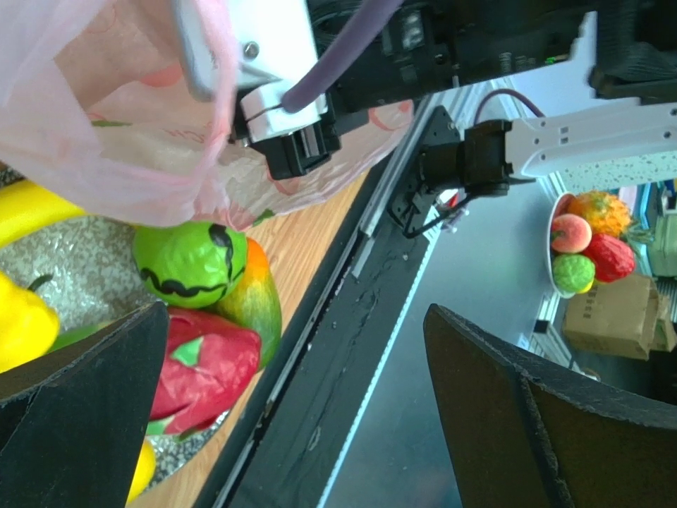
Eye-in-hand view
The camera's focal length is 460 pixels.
Q1. To approach the green melon from its side facing away from the gripper, should you come in from the right or left, in the camera's view? Format: JSON
A1. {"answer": "left"}

Q2. After turning the picture upside down, would the green melon end up nearer the bottom edge than the dragon fruit @ column 206, row 365? Format: JSON
A2. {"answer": "yes"}

